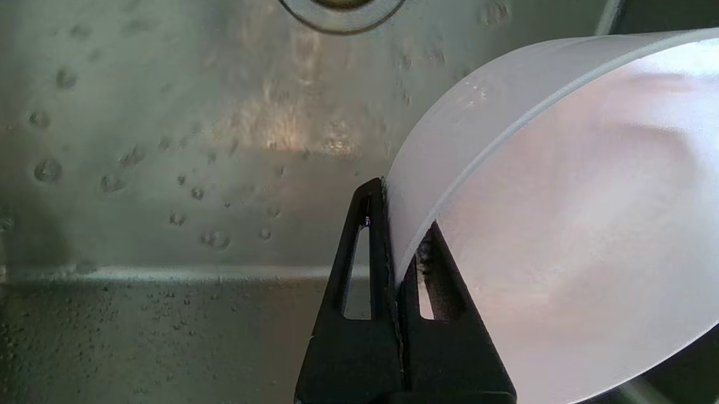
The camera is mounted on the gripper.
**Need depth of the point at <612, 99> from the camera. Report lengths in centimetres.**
14.2

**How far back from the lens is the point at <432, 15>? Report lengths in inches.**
13.2

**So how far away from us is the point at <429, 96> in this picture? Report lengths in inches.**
14.1

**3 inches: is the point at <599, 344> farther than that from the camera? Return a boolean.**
True

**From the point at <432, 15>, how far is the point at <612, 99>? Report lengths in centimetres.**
22.5

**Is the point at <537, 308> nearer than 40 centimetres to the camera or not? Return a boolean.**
True

